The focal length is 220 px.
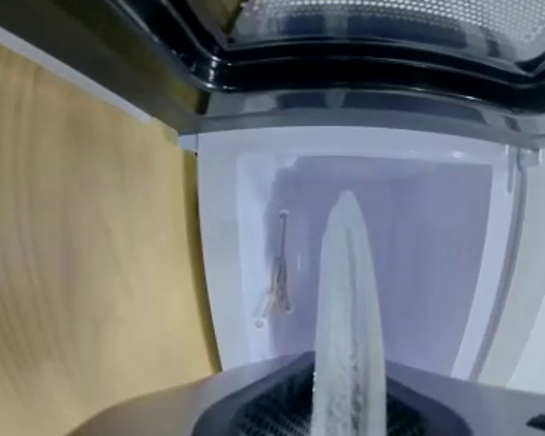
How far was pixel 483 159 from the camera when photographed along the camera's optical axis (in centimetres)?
11.0

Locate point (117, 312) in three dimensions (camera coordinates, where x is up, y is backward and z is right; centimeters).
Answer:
(-4.9, -11.0, -8.8)

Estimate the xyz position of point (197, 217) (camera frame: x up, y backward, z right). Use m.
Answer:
(0.001, -0.189, -0.063)

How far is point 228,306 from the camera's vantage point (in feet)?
0.540

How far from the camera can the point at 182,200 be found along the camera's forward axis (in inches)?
6.74

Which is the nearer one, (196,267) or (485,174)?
(485,174)

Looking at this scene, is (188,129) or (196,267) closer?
(188,129)

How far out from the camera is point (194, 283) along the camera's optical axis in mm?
184

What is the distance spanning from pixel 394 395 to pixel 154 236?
6.13 inches

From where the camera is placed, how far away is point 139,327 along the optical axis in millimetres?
124

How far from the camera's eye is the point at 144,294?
5.20 inches

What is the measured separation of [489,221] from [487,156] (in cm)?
4.6

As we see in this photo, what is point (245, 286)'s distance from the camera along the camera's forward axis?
0.165m

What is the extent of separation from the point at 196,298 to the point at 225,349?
0.049 m

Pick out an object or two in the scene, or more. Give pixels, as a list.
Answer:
- tabletop (18, 239)

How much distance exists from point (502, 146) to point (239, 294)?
22.0 cm

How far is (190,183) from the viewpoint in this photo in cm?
17.8
